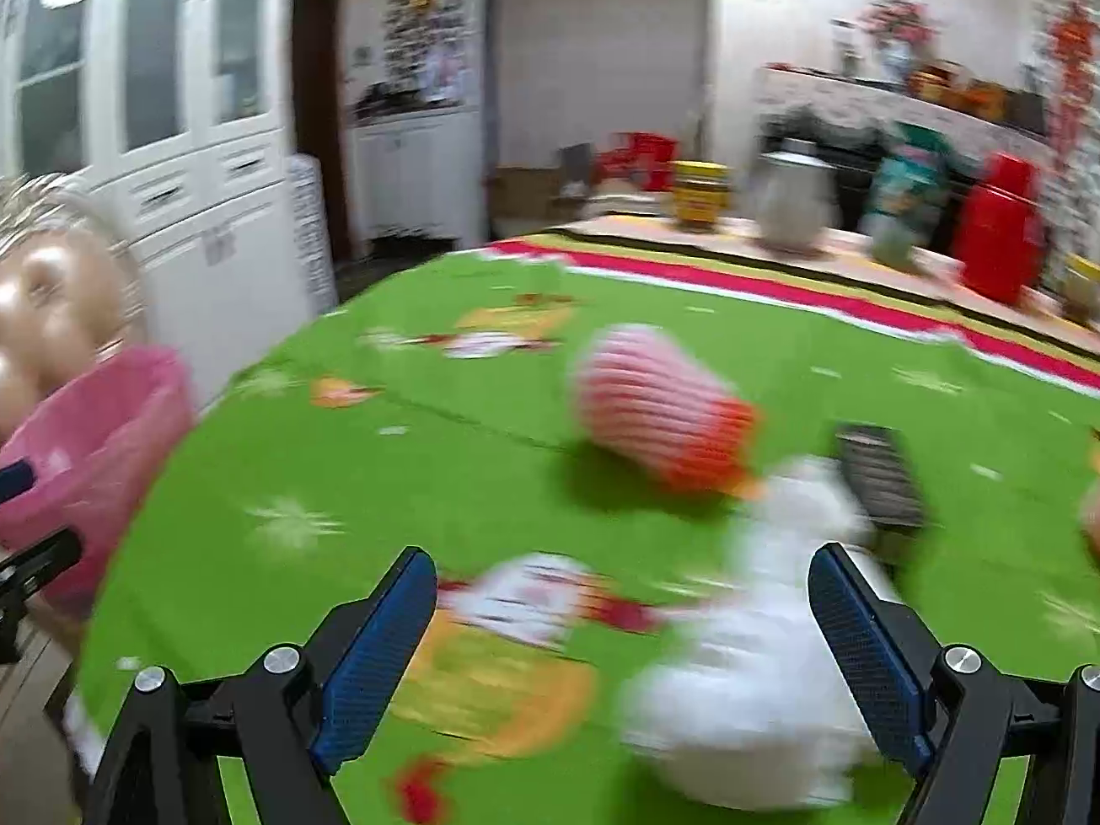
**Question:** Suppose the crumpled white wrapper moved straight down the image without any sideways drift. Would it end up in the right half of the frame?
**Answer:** Yes.

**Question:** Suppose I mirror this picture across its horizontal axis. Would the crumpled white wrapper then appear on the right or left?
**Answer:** Right.

